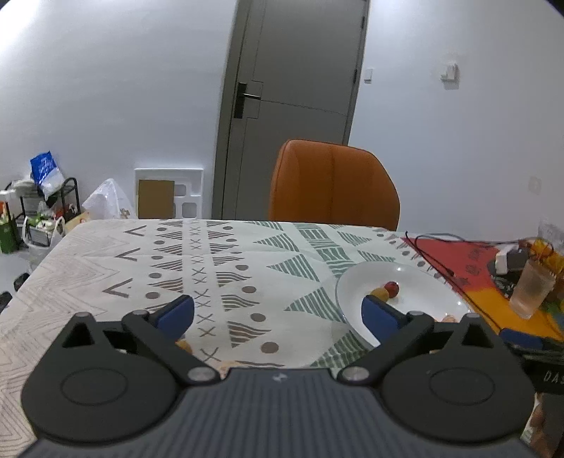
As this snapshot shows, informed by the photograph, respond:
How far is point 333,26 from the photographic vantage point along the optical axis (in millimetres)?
1345

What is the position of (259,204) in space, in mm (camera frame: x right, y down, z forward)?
(-138, -217, 1817)

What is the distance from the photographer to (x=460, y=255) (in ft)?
1.874

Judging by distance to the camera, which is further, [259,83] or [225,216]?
[225,216]

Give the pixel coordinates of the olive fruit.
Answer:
[378, 292]

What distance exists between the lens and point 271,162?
1.706 meters

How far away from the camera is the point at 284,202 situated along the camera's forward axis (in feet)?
2.319

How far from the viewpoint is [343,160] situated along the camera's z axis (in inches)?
32.95

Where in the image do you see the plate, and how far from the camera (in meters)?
(422, 281), 0.367 meters

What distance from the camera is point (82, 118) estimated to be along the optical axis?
1231 mm

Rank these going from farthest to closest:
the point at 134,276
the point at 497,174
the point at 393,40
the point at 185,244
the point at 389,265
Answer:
the point at 393,40 → the point at 497,174 → the point at 185,244 → the point at 389,265 → the point at 134,276

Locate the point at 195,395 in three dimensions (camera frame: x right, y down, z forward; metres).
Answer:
(-0.019, 0.037, 0.050)

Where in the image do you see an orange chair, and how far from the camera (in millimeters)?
[332,186], 842 millimeters

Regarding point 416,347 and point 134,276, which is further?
point 134,276

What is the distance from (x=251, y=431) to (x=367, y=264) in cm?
36.1

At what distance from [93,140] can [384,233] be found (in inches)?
69.16

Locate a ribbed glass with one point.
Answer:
[531,291]

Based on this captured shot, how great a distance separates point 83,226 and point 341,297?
0.490 m

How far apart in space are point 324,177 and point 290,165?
14.0cm

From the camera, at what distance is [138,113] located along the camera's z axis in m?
1.345

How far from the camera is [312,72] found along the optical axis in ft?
4.863
